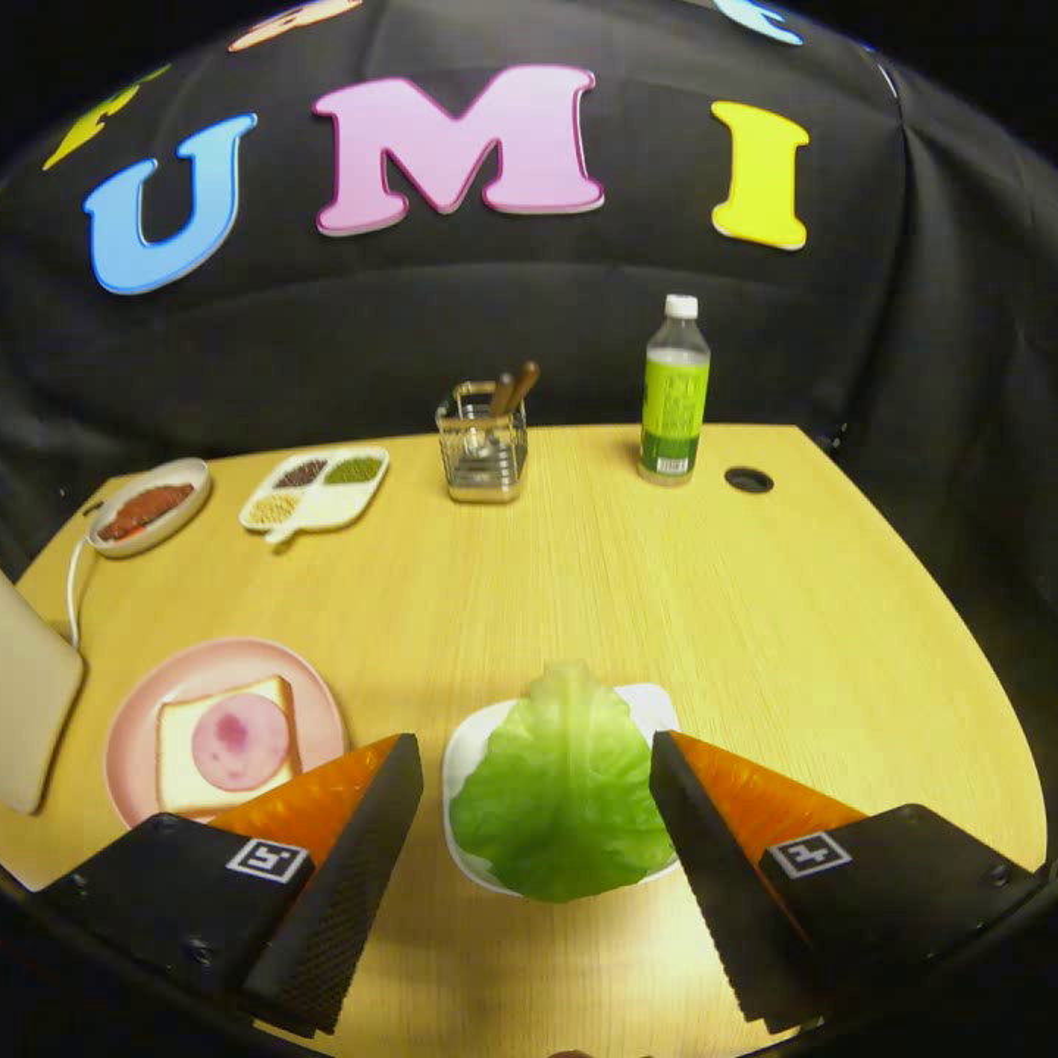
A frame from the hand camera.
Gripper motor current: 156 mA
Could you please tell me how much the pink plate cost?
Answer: I'm sorry, but the photo can't show what the plate cost.
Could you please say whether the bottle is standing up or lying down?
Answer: Standing upright
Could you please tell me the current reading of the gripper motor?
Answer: 156 mA
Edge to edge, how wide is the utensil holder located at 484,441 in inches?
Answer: 3.3
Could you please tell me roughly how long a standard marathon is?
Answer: About 42.2 kilometres
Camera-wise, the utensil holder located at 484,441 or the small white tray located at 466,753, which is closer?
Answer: small white tray
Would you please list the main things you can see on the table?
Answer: Bottle, wire basket, divided dish, plates, bread, lettuce
